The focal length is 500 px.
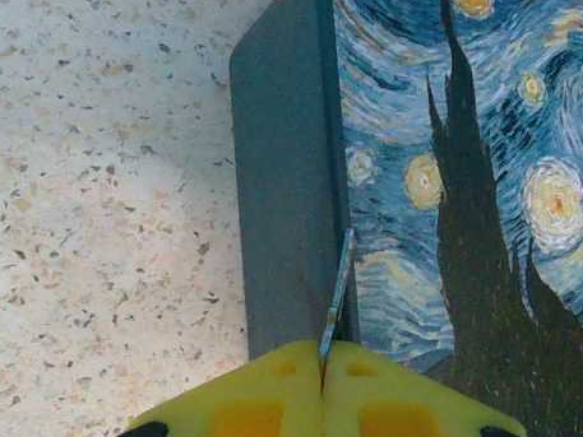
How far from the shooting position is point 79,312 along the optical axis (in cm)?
14.7

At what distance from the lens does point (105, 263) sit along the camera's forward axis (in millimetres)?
149

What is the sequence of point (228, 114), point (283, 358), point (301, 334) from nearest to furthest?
1. point (283, 358)
2. point (301, 334)
3. point (228, 114)

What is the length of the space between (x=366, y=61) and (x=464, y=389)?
70mm

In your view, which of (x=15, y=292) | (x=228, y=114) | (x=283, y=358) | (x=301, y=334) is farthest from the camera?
(x=228, y=114)

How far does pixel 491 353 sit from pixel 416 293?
0.94 inches

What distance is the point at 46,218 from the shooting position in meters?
0.144

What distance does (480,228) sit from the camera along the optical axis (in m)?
0.106

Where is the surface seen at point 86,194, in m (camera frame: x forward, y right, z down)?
(0.148, -0.060, -0.007)

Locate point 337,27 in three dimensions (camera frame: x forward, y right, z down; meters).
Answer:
(0.094, 0.009, -0.037)

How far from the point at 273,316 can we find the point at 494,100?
76 mm

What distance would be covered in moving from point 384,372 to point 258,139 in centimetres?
7.7

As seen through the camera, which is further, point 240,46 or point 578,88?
point 240,46

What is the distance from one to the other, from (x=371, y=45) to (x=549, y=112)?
0.051 metres

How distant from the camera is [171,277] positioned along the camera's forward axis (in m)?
0.156

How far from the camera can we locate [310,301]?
0.347 feet

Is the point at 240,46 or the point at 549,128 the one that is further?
the point at 240,46

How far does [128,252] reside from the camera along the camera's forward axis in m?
0.152

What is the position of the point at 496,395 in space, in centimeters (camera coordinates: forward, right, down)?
(10.7, 4.4, 3.8)

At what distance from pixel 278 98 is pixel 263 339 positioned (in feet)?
0.223

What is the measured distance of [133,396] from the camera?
15.1 cm

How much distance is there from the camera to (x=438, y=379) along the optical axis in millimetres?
101
